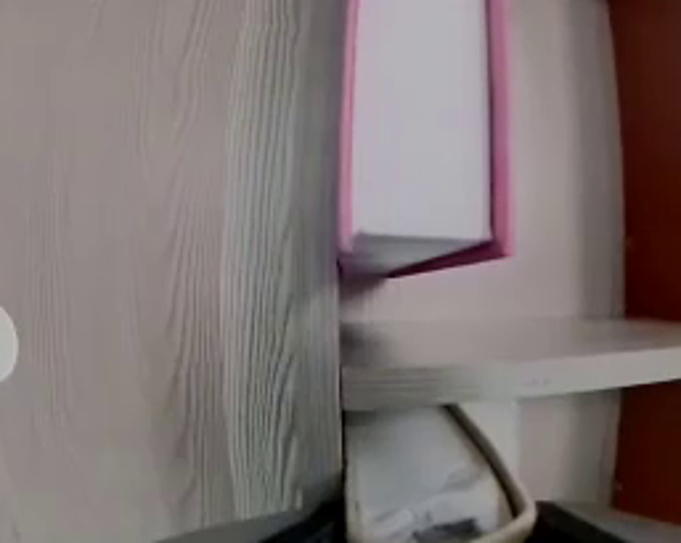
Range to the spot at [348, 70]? About 7.5 centimeters.
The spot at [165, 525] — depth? About 23.0 centimeters.
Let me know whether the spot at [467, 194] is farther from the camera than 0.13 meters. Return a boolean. False
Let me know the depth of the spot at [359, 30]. About 7.5 centimeters.
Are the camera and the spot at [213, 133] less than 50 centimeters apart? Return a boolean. True
